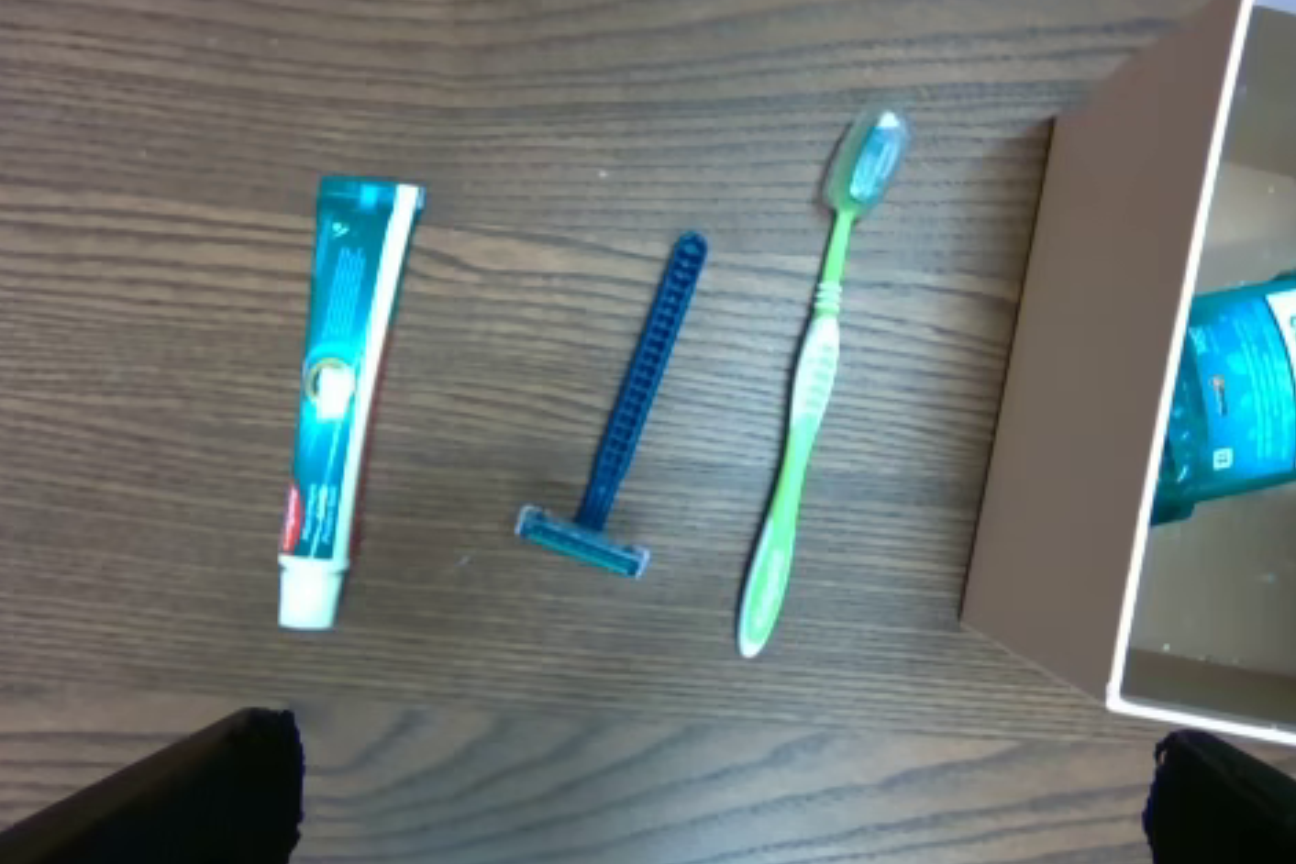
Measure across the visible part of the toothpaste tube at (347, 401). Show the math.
Actual span ≈ 14.3 cm
Edges: (322, 628), (372, 183)
Apparent span = √((372 − 322)² + (628 − 183)²) = 448 px
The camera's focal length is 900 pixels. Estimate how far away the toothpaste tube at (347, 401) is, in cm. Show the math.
Depth = focal length × actual span / apparent span = 900 × 14.3 / 448 = 28.7 cm
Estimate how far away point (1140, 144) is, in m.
0.246
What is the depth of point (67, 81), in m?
0.285
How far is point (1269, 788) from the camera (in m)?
0.078
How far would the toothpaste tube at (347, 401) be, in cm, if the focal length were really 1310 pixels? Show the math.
Depth = focal length × actual span / apparent span = 1310 × 14.3 / 448 = 41.8 cm
